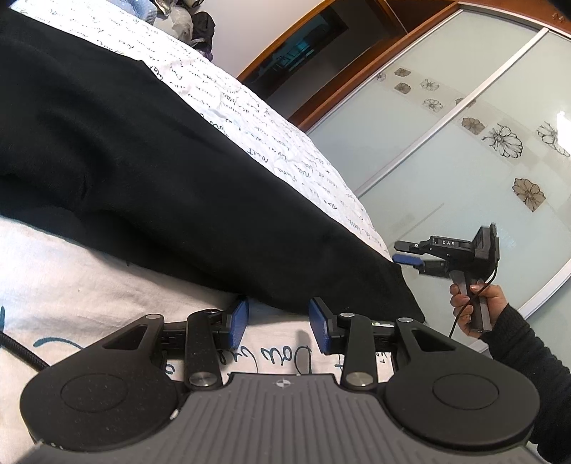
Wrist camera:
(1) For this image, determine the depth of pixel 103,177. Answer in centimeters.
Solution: about 11.5 cm
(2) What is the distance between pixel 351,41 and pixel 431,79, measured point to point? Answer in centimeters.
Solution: about 287.0 cm
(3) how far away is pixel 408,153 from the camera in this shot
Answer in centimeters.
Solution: about 96.9 cm
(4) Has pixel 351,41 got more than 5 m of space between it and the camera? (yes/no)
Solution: no
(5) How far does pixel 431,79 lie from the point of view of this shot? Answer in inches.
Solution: about 40.6 in
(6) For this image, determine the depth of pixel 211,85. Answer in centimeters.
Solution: about 41.6 cm
